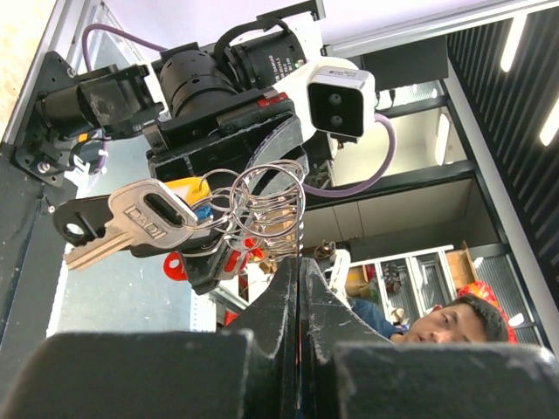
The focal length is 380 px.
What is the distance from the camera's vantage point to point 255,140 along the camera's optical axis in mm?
248

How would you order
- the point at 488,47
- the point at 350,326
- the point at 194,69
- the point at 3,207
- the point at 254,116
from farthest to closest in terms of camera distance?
1. the point at 488,47
2. the point at 3,207
3. the point at 194,69
4. the point at 254,116
5. the point at 350,326

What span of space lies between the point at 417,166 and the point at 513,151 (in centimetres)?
96.3

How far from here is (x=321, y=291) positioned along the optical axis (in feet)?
0.32

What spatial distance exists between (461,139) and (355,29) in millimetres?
3755

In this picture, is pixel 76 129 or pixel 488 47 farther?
pixel 488 47

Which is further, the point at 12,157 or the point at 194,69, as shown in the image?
the point at 12,157

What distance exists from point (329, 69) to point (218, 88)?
0.271 ft

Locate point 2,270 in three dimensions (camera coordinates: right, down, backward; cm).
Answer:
(-29.6, 6.5, -41.3)

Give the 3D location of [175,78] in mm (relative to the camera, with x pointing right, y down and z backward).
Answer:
(-82, -103, -299)

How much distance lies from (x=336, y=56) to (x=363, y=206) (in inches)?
138.96

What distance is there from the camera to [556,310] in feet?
10.79

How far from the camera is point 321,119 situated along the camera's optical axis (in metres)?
0.28

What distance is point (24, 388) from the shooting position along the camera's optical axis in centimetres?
3.2

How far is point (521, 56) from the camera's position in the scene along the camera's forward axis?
3.11 metres

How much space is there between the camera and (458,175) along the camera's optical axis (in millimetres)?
3952

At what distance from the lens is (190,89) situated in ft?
0.92

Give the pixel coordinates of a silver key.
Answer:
(131, 222)
